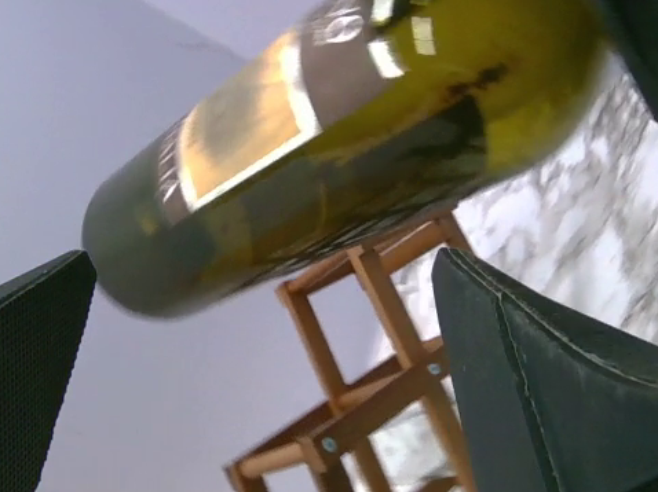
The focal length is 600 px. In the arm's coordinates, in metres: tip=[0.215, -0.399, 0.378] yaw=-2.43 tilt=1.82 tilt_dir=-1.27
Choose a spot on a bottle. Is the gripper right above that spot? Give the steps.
Bottle: at (424, 85)
Going straight down, the gripper lands: right of the image
Gap right in the image ≈ 0.057 m (measured in the arm's xy plane; from this camera angle, the point appears left of the landing spot)
Gap up in the image ≈ 0.009 m
Image right, in the arm's axes = (cos(yaw), sin(yaw)) = (cos(-2.43), sin(-2.43)) = (-0.757, -0.653)
Image up, in the arm's axes = (-sin(yaw), cos(yaw)) = (0.653, -0.757)
Move = gap right × image right + gap up × image up = 0.057 × (-0.757, -0.653) + 0.009 × (0.653, -0.757) = (-0.037, -0.044) m
Target = tip + move = (0.215, -0.399) + (-0.037, -0.044) = (0.178, -0.443) m
Length of the move = √((-0.037)² + (-0.044)²) = 0.057 m
Lined up (within 0.02 m)? 0.057 ≥ 0.02, so no
